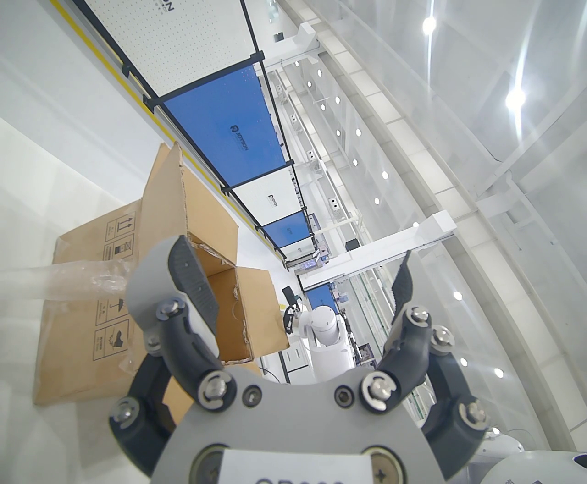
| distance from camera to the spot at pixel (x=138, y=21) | 146.1 centimetres |
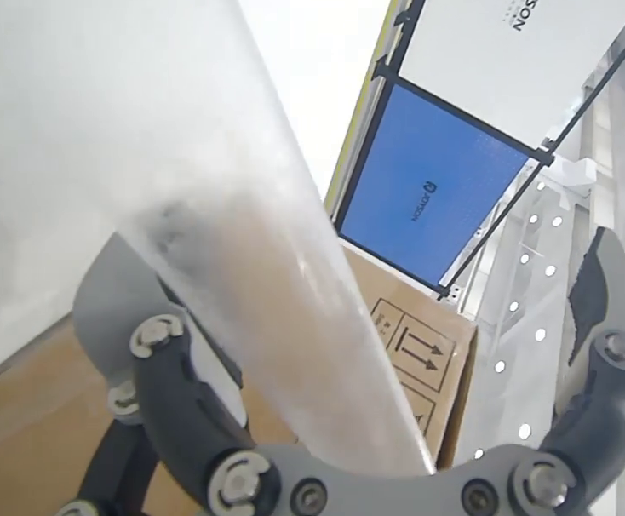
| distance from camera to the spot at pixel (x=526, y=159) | 220.3 centimetres |
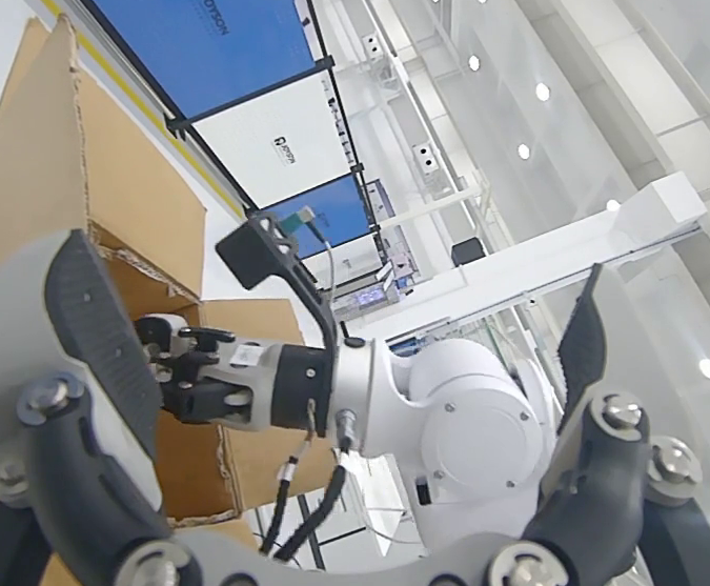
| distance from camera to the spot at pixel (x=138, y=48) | 260.2 centimetres |
